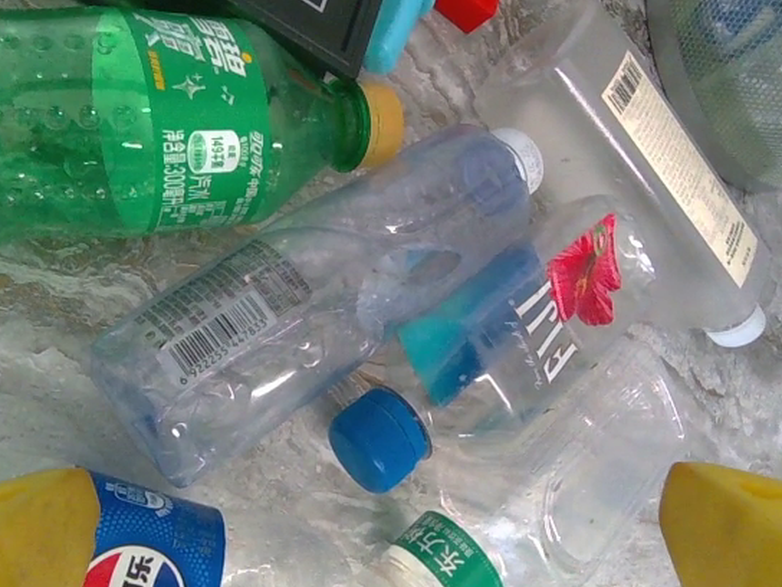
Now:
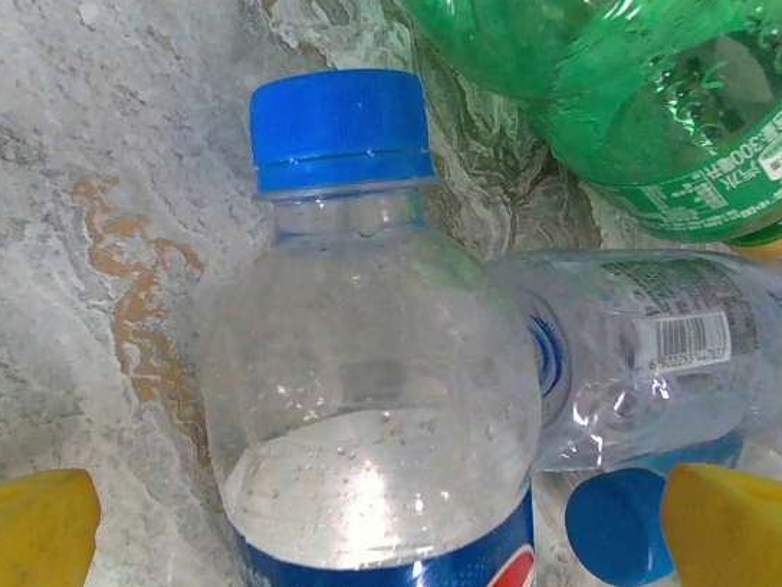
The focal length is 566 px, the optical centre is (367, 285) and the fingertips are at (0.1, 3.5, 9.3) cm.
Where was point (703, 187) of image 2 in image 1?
[187, 209]
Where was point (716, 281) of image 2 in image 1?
[249, 262]
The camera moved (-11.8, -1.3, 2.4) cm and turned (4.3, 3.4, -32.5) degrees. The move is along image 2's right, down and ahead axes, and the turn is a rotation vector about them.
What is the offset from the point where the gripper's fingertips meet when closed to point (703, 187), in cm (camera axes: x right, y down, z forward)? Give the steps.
In image 1: (187, 209)
Lens distortion: small
Without the rotation = (187, 209) rotated by (-4.3, -3.4, 32.5) degrees = (212, 155)
Disparity in x = 212 - 703 = -491 px
Pixels from centre = 212 - 367 = -155 px
Depth = (focal length * move right - pixels from centre * move ahead) / disparity = (566 * (-11.8) - (-155) * 2.4) / (-491) = (-6678.8 - (-372)) / (-491) = -6306.8 / (-491) = 12.8 cm
Right of the camera = (x - centre x) * depth / focal length = (703 - 367) * 12.8 / 566 = 7.6 cm
Down from the camera = (y - centre y) * depth / focal length = (187 - 285) * 12.8 / 566 = -2.2 cm
From the fingertips = (right, down, depth) - fingertips = (7.6, -2.2, 12.8) - (0.1, 3.5, 9.3) = (7.5, -5.7, 3.5) cm
Would closing now pinch that exact spot? no
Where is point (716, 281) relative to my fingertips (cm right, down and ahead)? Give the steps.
In image 1: (249, 262)
Lens distortion: small
Without the rotation = (249, 262) rotated by (-4.3, -3.4, 32.5) degrees = (235, 233)
Disparity in x = 235 - 716 = -481 px
Pixels from centre = 235 - 367 = -132 px
Depth = (focal length * move right - pixels from centre * move ahead) / disparity = (566 * (-11.8) - (-132) * 2.4) / (-481) = (-6678.8 - (-316.8)) / (-481) = -6362 / (-481) = 13.2 cm
Right of the camera = (x - centre x) * depth / focal length = (716 - 367) * 13.2 / 566 = 8.1 cm
Down from the camera = (y - centre y) * depth / focal length = (281 - 285) * 13.2 / 566 = -0.1 cm
From the fingertips = (right, down, depth) - fingertips = (8.1, -0.1, 13.2) - (0.1, 3.5, 9.3) = (8.0, -3.6, 3.9) cm
Would closing now pinch that exact spot? no
